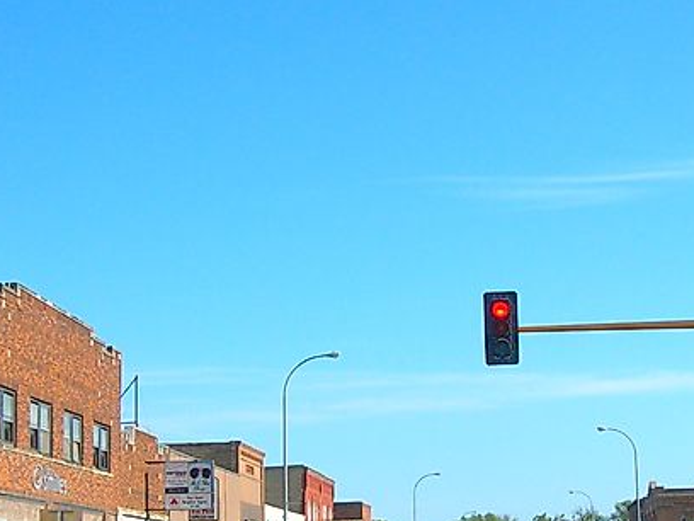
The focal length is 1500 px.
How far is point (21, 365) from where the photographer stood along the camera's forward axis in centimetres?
4465

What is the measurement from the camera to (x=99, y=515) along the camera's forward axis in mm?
50611

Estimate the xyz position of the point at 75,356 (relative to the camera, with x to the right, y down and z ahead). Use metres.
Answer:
(-8.91, 3.17, 49.30)

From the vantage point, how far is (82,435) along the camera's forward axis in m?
49.8

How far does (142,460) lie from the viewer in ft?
188

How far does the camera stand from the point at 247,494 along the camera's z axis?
76.1 m

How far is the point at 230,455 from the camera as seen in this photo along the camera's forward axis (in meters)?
75.3

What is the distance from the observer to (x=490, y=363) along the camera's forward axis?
2467 centimetres

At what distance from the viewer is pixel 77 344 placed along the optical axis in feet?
163

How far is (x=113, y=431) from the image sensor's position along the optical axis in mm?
53228
